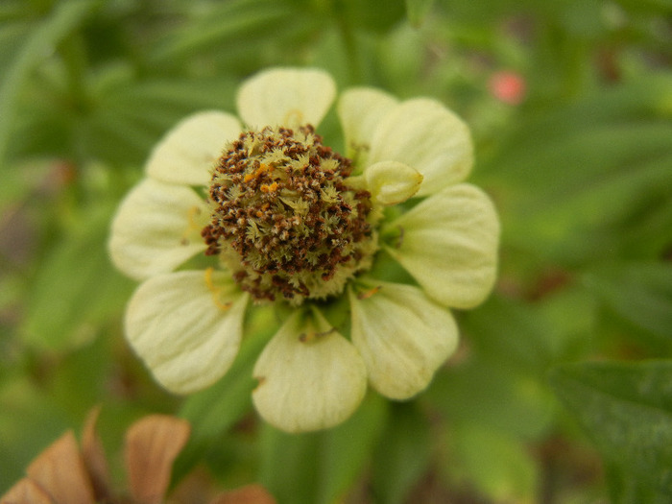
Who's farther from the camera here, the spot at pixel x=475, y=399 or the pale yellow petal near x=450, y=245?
Between the spot at pixel x=475, y=399 and the pale yellow petal near x=450, y=245, the one lying at greater depth is the spot at pixel x=475, y=399.

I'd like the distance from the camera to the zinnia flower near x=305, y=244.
The zinnia flower near x=305, y=244 sits 77 millimeters from the camera.

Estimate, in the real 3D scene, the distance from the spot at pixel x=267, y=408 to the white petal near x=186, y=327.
A straight line from the spot at pixel x=267, y=408 to the white petal near x=186, y=327 would be 11 millimeters long.

